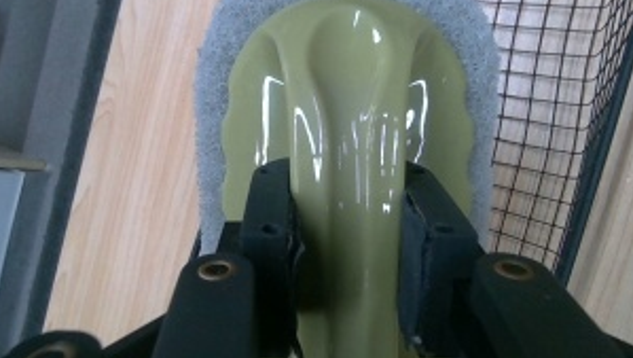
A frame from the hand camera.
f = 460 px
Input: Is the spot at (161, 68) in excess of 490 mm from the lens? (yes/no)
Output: No
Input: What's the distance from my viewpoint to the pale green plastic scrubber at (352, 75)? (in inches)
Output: Roughly 3.5 in.
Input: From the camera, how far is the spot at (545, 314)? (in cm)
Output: 6.3 cm, roughly.
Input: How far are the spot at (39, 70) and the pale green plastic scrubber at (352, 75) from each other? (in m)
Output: approx 1.622 m
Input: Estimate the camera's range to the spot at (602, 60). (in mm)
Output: Roughly 247 mm from the viewpoint.
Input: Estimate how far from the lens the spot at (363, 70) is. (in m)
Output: Its depth is about 0.090 m.
